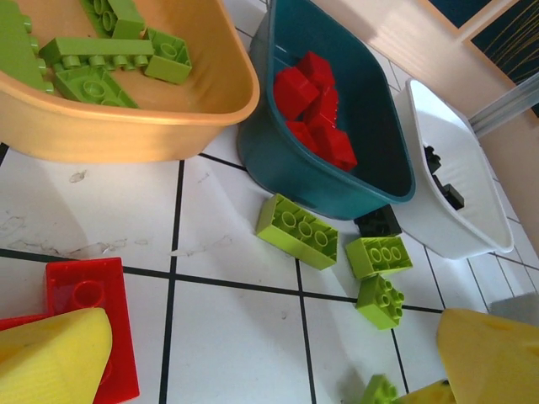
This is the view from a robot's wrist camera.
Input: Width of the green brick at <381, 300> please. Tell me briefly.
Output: I'd put it at 3.9 centimetres.
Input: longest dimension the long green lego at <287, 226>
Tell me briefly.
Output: My estimate is 6.7 centimetres.
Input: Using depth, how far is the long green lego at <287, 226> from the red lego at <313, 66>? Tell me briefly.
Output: That's roughly 21.1 centimetres.
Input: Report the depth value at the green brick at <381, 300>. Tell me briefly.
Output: That's 26.3 centimetres.
